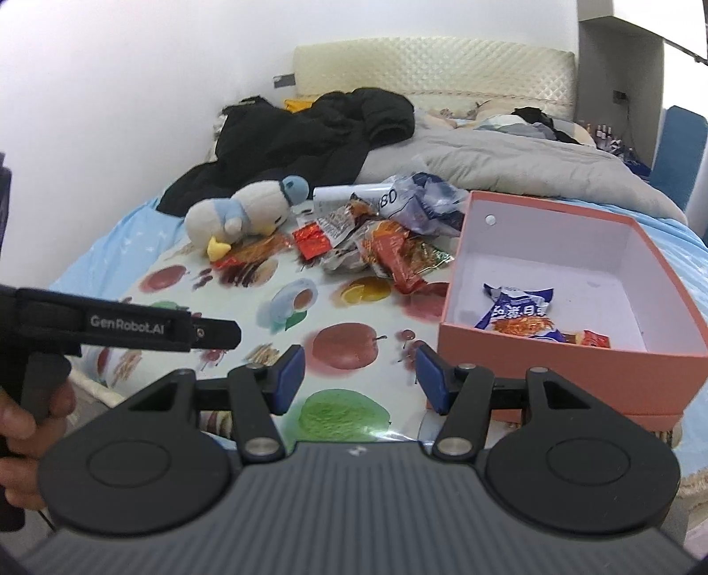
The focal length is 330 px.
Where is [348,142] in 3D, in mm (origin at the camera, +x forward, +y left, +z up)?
(850, 31, 360)

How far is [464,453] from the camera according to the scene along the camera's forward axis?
0.054 meters

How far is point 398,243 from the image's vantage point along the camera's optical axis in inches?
19.81

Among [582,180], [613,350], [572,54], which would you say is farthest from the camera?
[572,54]

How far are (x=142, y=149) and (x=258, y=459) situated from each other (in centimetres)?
172.7

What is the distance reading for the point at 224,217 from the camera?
1.836 ft

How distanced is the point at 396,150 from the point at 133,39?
1.431 metres

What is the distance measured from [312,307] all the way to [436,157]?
1.775 ft

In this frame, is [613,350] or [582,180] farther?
[582,180]

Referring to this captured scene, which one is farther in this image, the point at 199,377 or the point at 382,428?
the point at 199,377

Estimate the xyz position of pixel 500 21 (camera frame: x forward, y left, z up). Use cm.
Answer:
(140.0, -84.6, 151.3)

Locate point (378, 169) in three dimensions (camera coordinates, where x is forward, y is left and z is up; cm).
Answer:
(79.6, -4.7, 26.1)

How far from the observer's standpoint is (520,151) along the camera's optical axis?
0.879 meters

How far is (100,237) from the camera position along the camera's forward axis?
3.621 feet

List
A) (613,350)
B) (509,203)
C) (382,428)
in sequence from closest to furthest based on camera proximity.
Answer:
(613,350)
(382,428)
(509,203)

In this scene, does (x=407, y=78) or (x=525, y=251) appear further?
(x=407, y=78)

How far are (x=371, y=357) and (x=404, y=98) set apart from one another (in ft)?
2.762

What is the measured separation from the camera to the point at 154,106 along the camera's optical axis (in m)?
1.271

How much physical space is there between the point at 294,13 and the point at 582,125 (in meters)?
1.980

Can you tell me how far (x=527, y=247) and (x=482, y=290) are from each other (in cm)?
13.2

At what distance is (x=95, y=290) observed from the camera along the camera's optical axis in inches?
20.23

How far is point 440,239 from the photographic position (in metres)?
0.576

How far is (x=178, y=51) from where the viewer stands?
4.275ft
